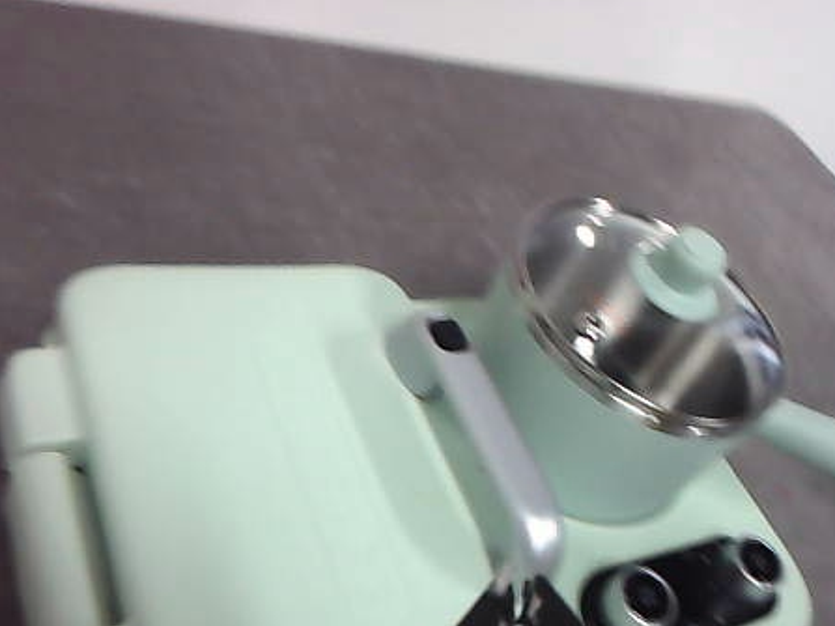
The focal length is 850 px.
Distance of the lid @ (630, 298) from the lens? approximately 42 centimetres
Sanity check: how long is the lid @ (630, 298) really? approximately 15 centimetres
